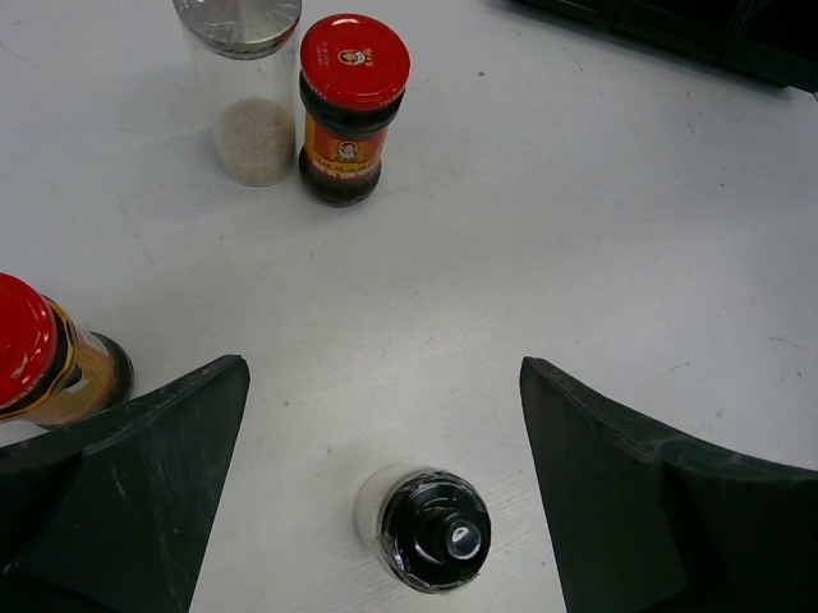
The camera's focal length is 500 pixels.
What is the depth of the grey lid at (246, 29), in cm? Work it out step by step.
Physical span ≈ 5.6 cm
Edges: (188, 29), (294, 29)
Span in the image = 294 − 188 = 106 px
Distance from the camera = focal length × physical span / span in the image = 500 × 5.6 / 106 = 26.4 cm
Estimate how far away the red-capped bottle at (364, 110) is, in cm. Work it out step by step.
Physical span ≈ 5.7 cm
Edges: (307, 109), (398, 111)
Span in the image = √((398 − 307)² + (111 − 109)²) = 91 px
Distance from the camera = focal length × physical span / span in the image = 500 × 5.7 / 91 = 31.3 cm
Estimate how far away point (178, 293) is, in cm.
37.0
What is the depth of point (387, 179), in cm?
43.2
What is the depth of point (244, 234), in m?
0.39
